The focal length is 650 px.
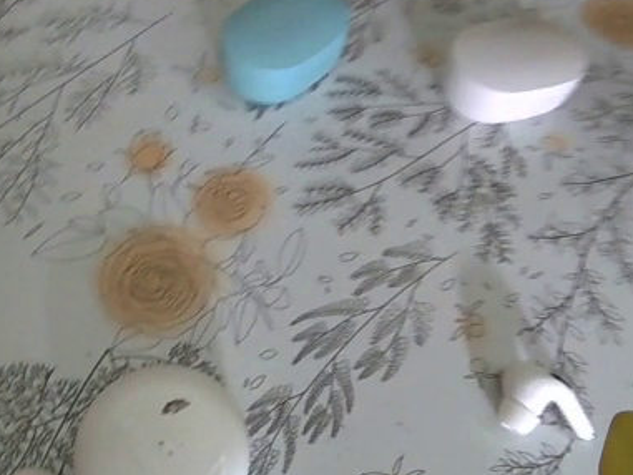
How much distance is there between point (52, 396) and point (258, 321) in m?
0.070

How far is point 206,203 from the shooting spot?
24.1 cm

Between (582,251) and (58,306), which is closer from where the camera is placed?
(58,306)

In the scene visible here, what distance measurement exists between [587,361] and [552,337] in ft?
0.044

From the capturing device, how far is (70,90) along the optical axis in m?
0.259

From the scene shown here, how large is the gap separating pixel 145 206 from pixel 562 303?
0.512ft

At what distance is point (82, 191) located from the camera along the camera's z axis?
0.774ft

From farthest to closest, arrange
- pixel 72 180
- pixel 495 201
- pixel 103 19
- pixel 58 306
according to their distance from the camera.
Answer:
pixel 103 19, pixel 495 201, pixel 72 180, pixel 58 306

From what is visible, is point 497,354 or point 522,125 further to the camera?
point 522,125

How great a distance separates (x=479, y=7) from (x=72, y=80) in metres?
0.196

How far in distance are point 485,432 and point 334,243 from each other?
81 mm

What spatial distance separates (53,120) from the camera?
250mm

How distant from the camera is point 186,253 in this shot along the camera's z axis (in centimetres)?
23.0

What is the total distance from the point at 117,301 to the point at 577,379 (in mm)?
158

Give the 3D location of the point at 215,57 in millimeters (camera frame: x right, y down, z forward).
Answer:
(-45, -79, 279)

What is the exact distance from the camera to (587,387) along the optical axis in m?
0.227

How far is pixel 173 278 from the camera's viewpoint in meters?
0.224

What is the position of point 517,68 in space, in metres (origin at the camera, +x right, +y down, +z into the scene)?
(0.080, -0.068, 0.263)

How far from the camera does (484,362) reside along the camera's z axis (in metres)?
0.226

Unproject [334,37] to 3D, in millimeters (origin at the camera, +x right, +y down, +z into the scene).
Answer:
(7, -81, 260)

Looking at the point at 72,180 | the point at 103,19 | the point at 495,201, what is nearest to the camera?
the point at 72,180

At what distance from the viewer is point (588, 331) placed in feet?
0.779

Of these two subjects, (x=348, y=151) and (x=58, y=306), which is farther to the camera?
(x=348, y=151)
